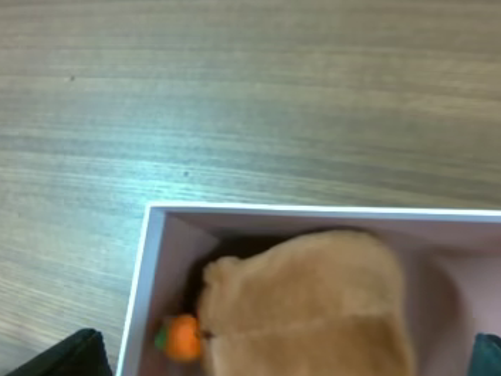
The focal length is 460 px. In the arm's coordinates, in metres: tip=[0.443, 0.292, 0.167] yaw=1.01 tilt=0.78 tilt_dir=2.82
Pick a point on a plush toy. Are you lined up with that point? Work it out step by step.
Plush toy: at (301, 342)
Going straight down, the gripper lands at: (343, 349)
Gap right in the picture ≈ -0.017 m
Gap up in the picture ≈ 0.002 m
Picture right, in the arm's axes = (cos(yaw), sin(yaw)) = (cos(1.01), sin(1.01)) = (0.532, 0.847)
Picture up, in the arm's axes = (-sin(yaw), cos(yaw)) = (-0.847, 0.532)
Move = gap right * picture right + gap up * picture up = -0.017 * (0.532, 0.847) + 0.002 * (-0.847, 0.532) = (-0.011, -0.013) m
Target = tip + move = (0.443, 0.292) + (-0.011, -0.013) = (0.432, 0.279) m
Distance to move = sqrt((-0.011)^2 + (-0.013)^2) = 0.017 m
Lined up (within 0.02 m)? 0.017 < 0.02, so yes
